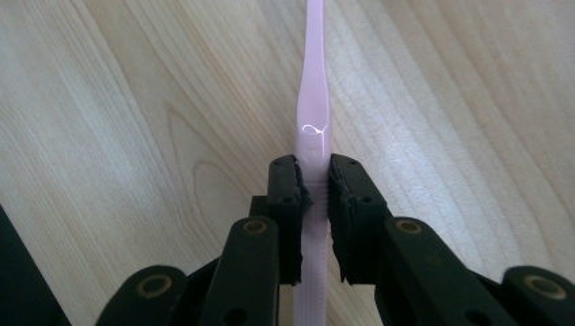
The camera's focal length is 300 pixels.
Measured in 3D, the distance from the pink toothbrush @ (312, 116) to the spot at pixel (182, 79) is 7.5 centimeters.
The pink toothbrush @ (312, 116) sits 10.5 centimeters from the camera.
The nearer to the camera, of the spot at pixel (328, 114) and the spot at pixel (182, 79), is the spot at pixel (328, 114).
